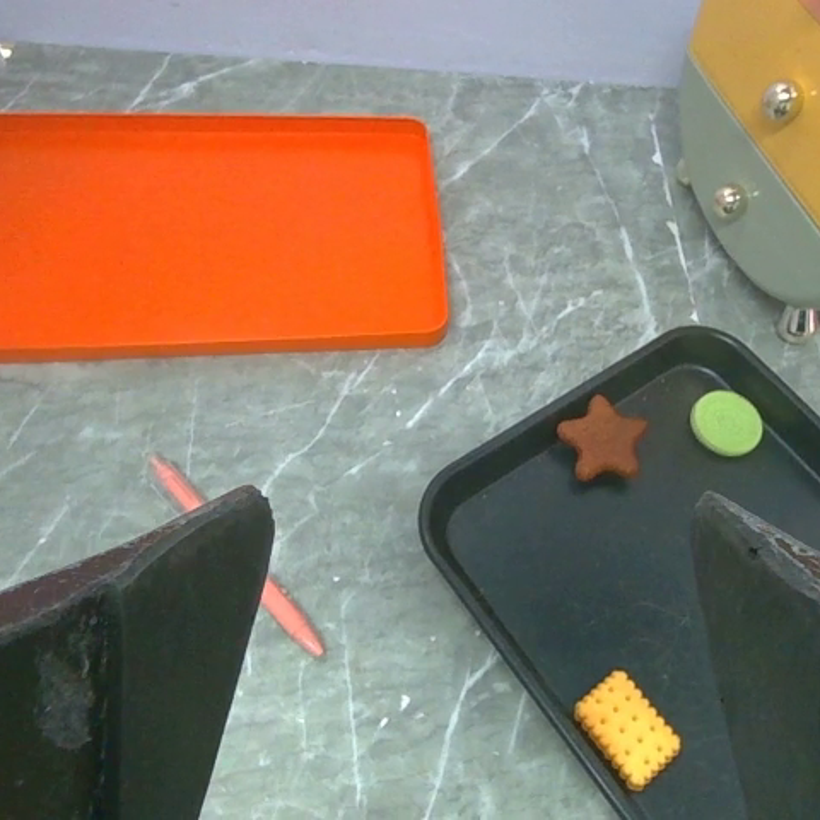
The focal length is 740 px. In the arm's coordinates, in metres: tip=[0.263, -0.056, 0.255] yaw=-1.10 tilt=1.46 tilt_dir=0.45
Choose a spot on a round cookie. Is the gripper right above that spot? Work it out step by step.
Round cookie: pixel (728, 427)
Spot straight below the gripper: (425, 722)
Error right in the picture ≈ 0.173 m
Error up in the picture ≈ 0.170 m
Picture right, in the arm's axes = (cos(yaw), sin(yaw)) = (cos(-1.10), sin(-1.10)) = (0.454, -0.891)
Picture up, in the arm's axes = (-sin(yaw), cos(yaw)) = (0.891, 0.454)
Move = error right × picture right + error up × picture up = 0.173 × (0.454, -0.891) + 0.170 × (0.891, 0.454) = (0.230, -0.077) m
New position = tip + move = (0.263, -0.056) + (0.230, -0.077) = (0.493, -0.133) m
Distance to move = √(0.230² + (-0.077)²) = 0.243 m
Lined up (within 0.02 m)? 0.243 ≥ 0.02, so no
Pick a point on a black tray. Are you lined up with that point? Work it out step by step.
Black tray: pixel (561, 556)
Spot straight below the gripper: (425, 722)
Error right in the picture ≈ 0.068 m
Error up in the picture ≈ 0.087 m
Picture right, in the arm's axes = (cos(yaw), sin(yaw)) = (cos(-1.10), sin(-1.10)) = (0.454, -0.891)
Picture up, in the arm's axes = (-sin(yaw), cos(yaw)) = (0.891, 0.454)
Move = error right × picture right + error up × picture up = 0.068 × (0.454, -0.891) + 0.087 × (0.891, 0.454) = (0.108, -0.021) m
New position = tip + move = (0.263, -0.056) + (0.108, -0.021) = (0.371, -0.077) m
Distance to move = √(0.108² + (-0.021)²) = 0.110 m
Lined up (within 0.02 m)? 0.110 ≥ 0.02, so no
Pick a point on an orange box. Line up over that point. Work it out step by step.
Orange box: pixel (139, 234)
Spot straight below the gripper: (425, 722)
Error right in the picture ≈ -0.208 m
Error up in the picture ≈ 0.292 m
Picture right, in the arm's axes = (cos(yaw), sin(yaw)) = (cos(-1.10), sin(-1.10)) = (0.454, -0.891)
Picture up, in the arm's axes = (-sin(yaw), cos(yaw)) = (0.891, 0.454)
Move = error right × picture right + error up × picture up = -0.208 × (0.454, -0.891) + 0.292 × (0.891, 0.454) = (0.166, 0.318) m
New position = tip + move = (0.263, -0.056) + (0.166, 0.318) = (0.429, 0.262) m
Distance to move = √(0.166² + 0.318²) = 0.359 m
Lined up before the move (within 0.02 m)? 0.359 ≥ 0.02, so no
